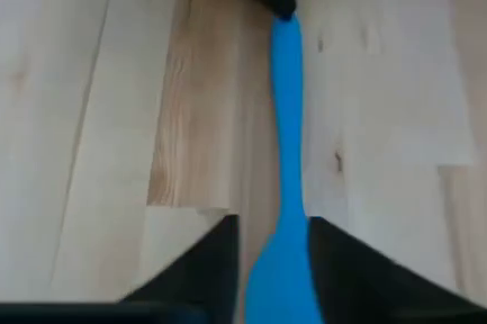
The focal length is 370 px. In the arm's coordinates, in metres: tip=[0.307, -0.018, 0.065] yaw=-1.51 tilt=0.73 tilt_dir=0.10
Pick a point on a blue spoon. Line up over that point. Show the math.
Blue spoon: at (273, 302)
Where the gripper would land: (266, 261)
Offset right in the image ≈ 0.003 m
Offset up in the image ≈ -0.019 m
Image right, in the arm's axes = (cos(yaw), sin(yaw)) = (cos(-1.51), sin(-1.51)) = (0.061, -0.998)
Image up, in the arm's axes = (-sin(yaw), cos(yaw)) = (0.998, 0.061)
Move = offset right × image right + offset up × image up = 0.003 × (0.061, -0.998) + (-0.019) × (0.998, 0.061) = (-0.019, -0.004) m
Goal = tip + move = (0.307, -0.018) + (-0.019, -0.004) = (0.288, -0.022) m
Length of the move = √((-0.019)² + (-0.004)²) = 0.019 m
Lined up before the move (within 0.02 m)? 0.019 < 0.02, so yes
